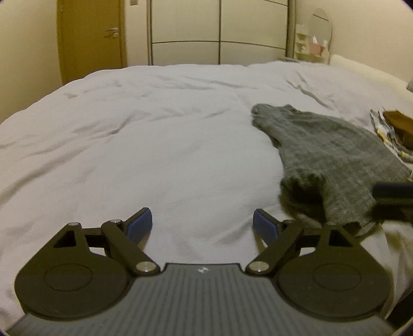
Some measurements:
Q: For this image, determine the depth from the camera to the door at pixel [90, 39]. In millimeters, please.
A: About 1450 mm
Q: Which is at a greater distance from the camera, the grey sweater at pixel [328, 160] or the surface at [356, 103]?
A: The surface at [356, 103]
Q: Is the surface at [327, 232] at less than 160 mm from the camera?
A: Yes
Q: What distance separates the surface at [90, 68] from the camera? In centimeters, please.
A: About 163.5 cm
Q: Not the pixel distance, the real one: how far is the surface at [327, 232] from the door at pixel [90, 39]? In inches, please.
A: About 93.3 in
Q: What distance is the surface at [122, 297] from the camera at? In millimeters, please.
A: About 43 mm
